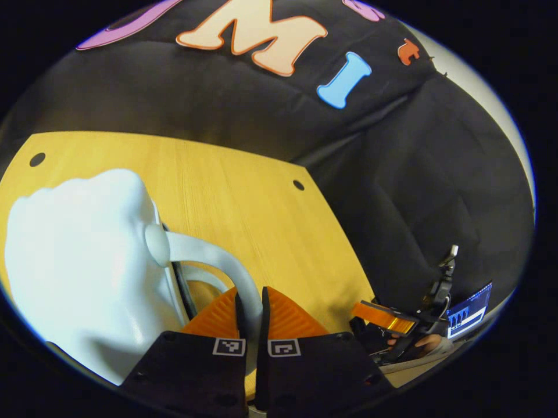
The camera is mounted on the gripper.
What is the depth value of the yellow wooden table seen at (247, 197)?
A) 296 millimetres
B) 810 millimetres
C) 490 millimetres
Answer: C)
I want the one farther from the camera, point (259, 352) or point (307, 116).
A) point (307, 116)
B) point (259, 352)
Answer: A)
Range to point (314, 306)?
A) 726 millimetres
B) 380 millimetres
Answer: B)
